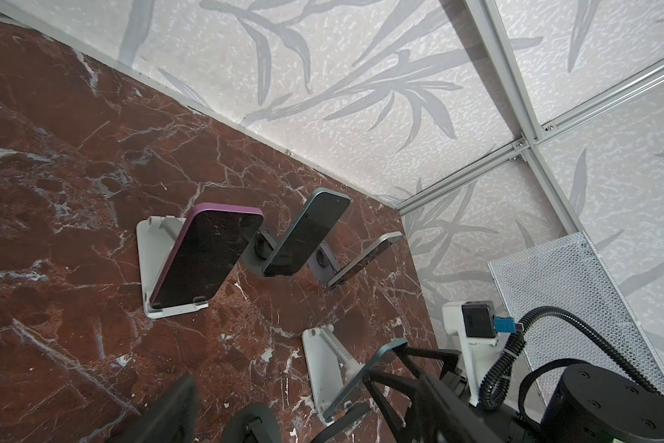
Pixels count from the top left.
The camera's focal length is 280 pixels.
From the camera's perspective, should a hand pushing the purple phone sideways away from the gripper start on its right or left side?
Right
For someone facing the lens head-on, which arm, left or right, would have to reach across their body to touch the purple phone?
Left
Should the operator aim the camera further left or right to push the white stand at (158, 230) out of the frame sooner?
Right
